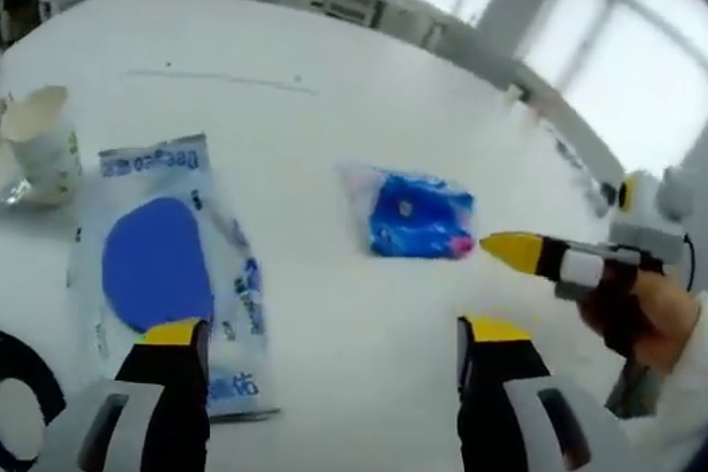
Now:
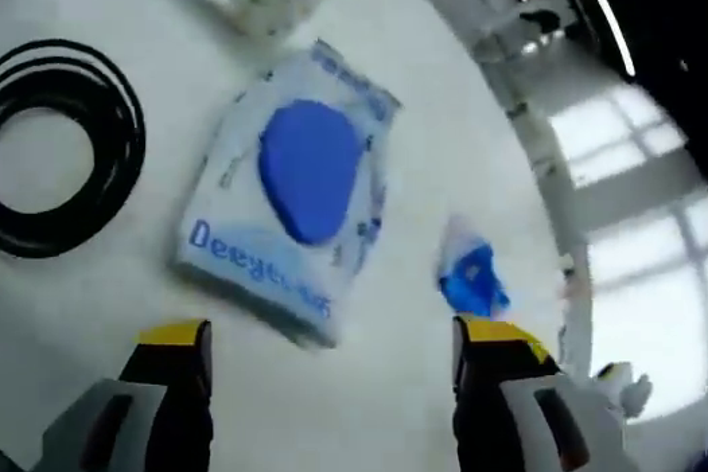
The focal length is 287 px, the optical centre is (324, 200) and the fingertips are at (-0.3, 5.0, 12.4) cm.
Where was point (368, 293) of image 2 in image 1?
[289, 329]
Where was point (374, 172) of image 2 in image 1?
[219, 221]
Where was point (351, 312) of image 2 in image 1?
[280, 363]
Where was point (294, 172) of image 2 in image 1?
[145, 295]
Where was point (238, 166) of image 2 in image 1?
[104, 328]
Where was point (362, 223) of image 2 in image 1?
[238, 279]
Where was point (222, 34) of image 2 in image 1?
[39, 222]
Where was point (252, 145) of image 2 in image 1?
[103, 302]
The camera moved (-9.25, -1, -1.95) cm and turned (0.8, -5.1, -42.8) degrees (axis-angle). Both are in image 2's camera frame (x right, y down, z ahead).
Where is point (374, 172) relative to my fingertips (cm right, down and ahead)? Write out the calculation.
In image 1: (219, 221)
Lens distortion: small
Corrected for the turn = (219, 221) rotated by (-0.8, 5.1, 42.8) degrees = (257, 158)
Parallax in x = 257 - 374 = -117 px
Pixels from centre = 257 - 324 = -67 px
Depth = (focal length * move right - pixels from centre * move ahead) / parallax = (287 * (-9.25) - (-67) * (-1.95)) / (-117) = (-2654.75 - 130.65) / (-117) = -2785.4 / (-117) = 23.8 cm
Right of the camera ≈ 4.3 cm
Down from the camera ≈ -2.4 cm
Offset = (right, down, depth) - fingertips = (4.3, -2.4, 23.8) - (-0.3, 5.0, 12.4) = (4.6, -7.4, 11.4) cm
Between the fingers? no
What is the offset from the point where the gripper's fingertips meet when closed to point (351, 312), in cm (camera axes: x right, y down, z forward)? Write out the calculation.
In image 1: (280, 363)
Lens distortion: too large to triangulate
Depth ≈ 18.6 cm
Right of the camera ≈ 1.9 cm
Down from the camera ≈ 7.7 cm
Offset = (right, down, depth) - fingertips = (1.9, 7.7, 18.6) - (-0.3, 5.0, 12.4) = (2.2, 2.7, 6.2) cm
Between the fingers? no
